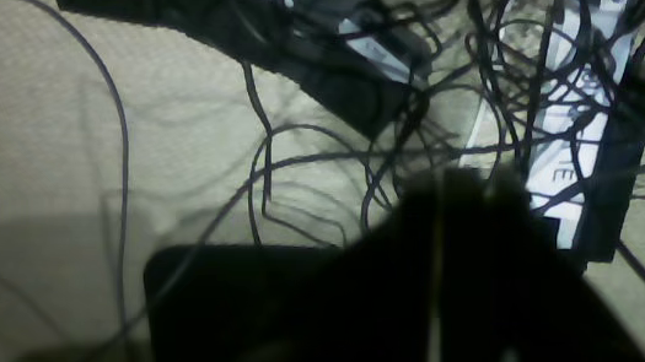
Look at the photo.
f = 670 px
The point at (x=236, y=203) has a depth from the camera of 0.841m.
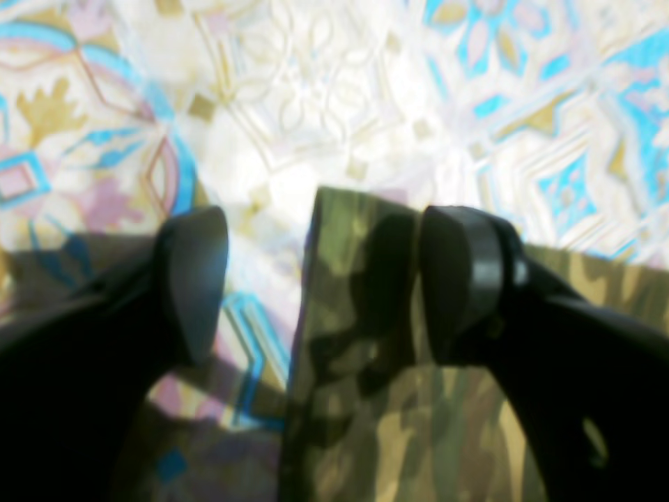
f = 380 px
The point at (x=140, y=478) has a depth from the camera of 0.111m.
